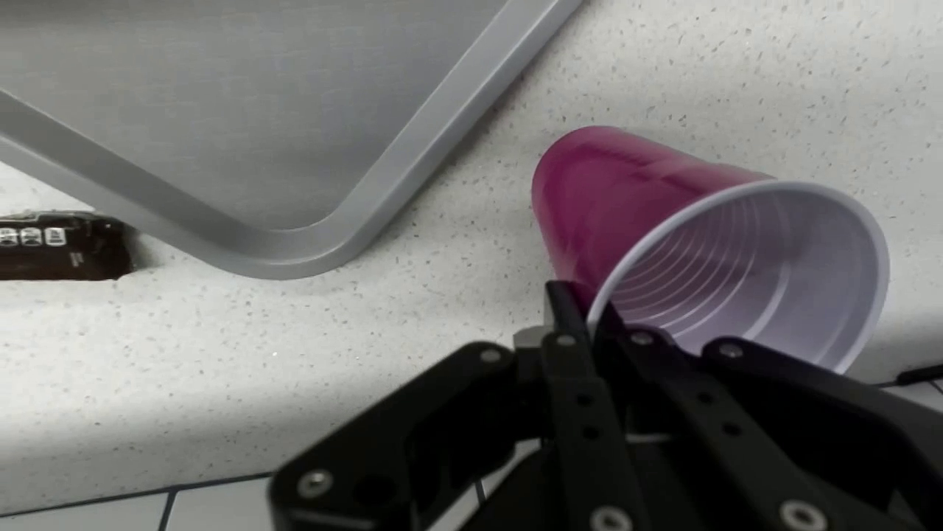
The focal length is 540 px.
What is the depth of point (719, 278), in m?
0.203
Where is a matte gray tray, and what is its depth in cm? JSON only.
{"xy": [250, 133], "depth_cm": 24.4}
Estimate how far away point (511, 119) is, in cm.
26.8
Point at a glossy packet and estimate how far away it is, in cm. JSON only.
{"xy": [62, 258], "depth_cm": 23.9}
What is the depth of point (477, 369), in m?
0.113
